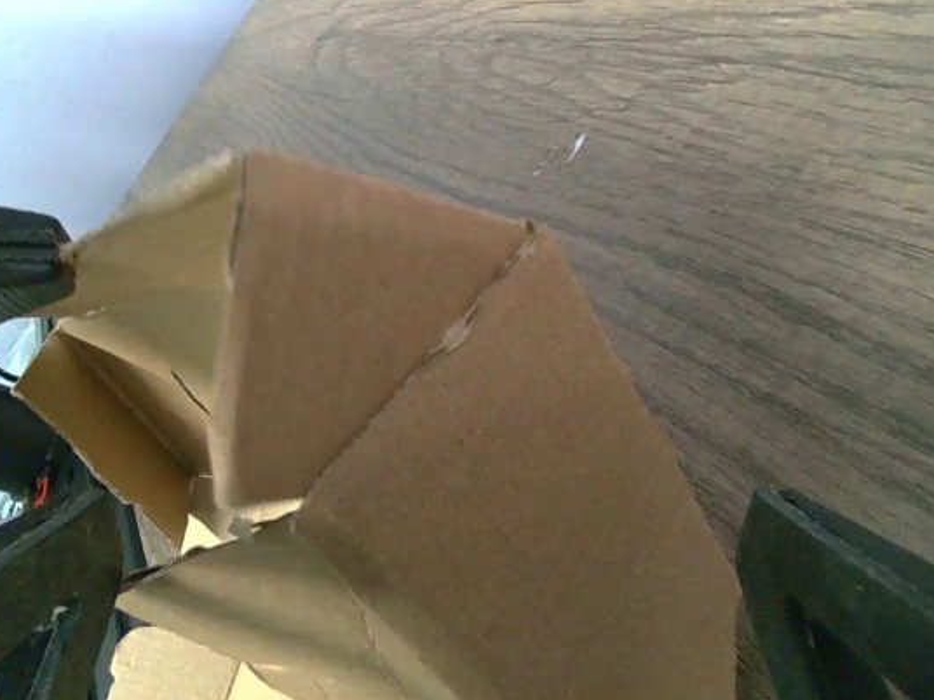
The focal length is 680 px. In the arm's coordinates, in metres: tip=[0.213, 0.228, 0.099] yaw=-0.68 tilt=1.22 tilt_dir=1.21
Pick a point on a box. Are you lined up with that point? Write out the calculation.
Box: at (354, 368)
Going straight down, the gripper lands at: (429, 530)
Offset right in the image ≈ 0.006 m, ignoring height (the point only appears left of the landing spot because of the viewpoint)
Offset up in the image ≈ 0.015 m
Image right, in the arm's axes = (cos(yaw), sin(yaw)) = (cos(-0.68), sin(-0.68)) = (0.778, -0.629)
Image up, in the arm's axes = (-sin(yaw), cos(yaw)) = (0.629, 0.778)
Move = offset right × image right + offset up × image up = 0.006 × (0.778, -0.629) + 0.015 × (0.629, 0.778) = (0.014, 0.008) m
Goal = tip + move = (0.213, 0.228) + (0.014, 0.008) = (0.227, 0.236) m
Length of the move = √(0.014² + 0.008²) = 0.016 m
Lined up (within 0.02 m)? 0.016 < 0.02, so yes
